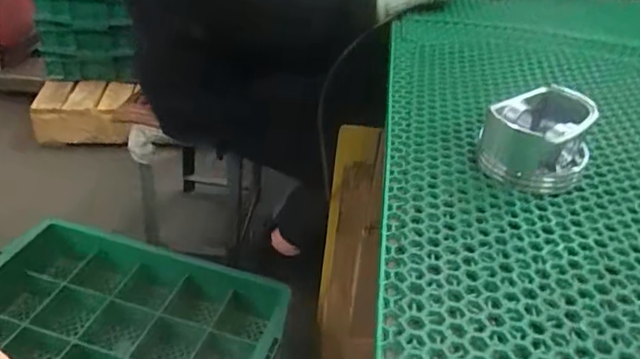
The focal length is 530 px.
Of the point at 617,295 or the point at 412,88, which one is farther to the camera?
the point at 412,88

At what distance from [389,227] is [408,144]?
10.1cm

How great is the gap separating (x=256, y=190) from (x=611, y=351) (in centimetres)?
117.5

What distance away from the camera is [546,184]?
0.369 meters

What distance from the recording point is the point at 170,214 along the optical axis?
4.906 ft

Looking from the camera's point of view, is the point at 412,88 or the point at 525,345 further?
the point at 412,88

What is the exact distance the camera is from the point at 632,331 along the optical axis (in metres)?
0.275

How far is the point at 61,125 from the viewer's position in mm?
1450

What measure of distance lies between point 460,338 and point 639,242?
151 millimetres

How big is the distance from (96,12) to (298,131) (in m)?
0.816

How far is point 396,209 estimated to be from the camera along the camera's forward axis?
350 mm

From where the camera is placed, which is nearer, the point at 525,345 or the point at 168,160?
the point at 525,345

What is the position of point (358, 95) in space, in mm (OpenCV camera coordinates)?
(60, -129, 819)

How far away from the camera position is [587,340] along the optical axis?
27.0 centimetres

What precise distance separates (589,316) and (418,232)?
0.102 m

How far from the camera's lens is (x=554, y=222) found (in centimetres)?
34.5

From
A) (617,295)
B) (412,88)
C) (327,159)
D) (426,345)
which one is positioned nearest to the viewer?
(426,345)

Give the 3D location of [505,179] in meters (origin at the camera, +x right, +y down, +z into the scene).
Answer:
(0.131, 0.000, 0.376)

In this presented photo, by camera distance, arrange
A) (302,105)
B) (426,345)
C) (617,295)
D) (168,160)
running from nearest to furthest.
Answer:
(426,345), (617,295), (302,105), (168,160)

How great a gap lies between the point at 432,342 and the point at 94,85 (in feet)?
4.863

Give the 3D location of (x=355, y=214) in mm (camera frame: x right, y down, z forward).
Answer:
(55, 54, 830)

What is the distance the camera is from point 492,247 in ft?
1.059

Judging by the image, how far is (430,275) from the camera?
29.8cm
